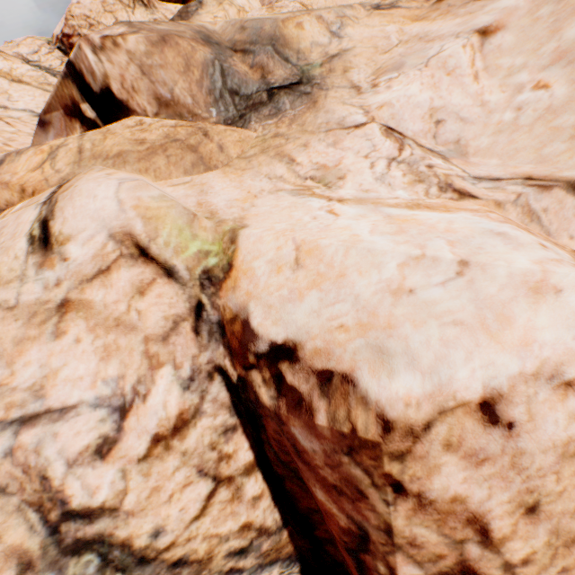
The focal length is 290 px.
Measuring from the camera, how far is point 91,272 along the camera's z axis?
15.8 feet

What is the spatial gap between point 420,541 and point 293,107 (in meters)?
9.68

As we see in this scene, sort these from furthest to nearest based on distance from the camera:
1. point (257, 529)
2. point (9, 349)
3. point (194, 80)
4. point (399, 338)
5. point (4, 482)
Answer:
1. point (194, 80)
2. point (257, 529)
3. point (9, 349)
4. point (4, 482)
5. point (399, 338)

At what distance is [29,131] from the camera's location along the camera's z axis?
13.2m

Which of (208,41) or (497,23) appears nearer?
(497,23)

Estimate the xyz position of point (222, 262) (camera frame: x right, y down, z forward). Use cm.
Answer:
(-123, -47, 542)

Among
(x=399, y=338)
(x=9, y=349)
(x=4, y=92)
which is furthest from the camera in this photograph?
(x=4, y=92)

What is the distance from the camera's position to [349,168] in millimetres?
6457

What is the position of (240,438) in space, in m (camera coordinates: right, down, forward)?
(-0.86, 2.76, 5.25)

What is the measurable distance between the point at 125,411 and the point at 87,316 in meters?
1.67

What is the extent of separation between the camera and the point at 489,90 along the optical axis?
6.73 m

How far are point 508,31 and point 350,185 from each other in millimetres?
5702

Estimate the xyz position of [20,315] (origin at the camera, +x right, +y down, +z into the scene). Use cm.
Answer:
(-429, 45, 462)

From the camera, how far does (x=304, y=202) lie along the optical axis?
5902 millimetres

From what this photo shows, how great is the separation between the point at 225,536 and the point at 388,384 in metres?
4.41

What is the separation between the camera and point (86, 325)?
471 cm

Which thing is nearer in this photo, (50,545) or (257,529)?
(50,545)

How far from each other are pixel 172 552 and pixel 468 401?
5.25m

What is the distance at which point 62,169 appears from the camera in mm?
7676

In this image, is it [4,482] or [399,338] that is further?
[4,482]

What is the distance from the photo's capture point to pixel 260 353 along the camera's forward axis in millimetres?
4492

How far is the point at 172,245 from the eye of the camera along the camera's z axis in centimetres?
522

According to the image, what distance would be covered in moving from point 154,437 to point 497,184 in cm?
742
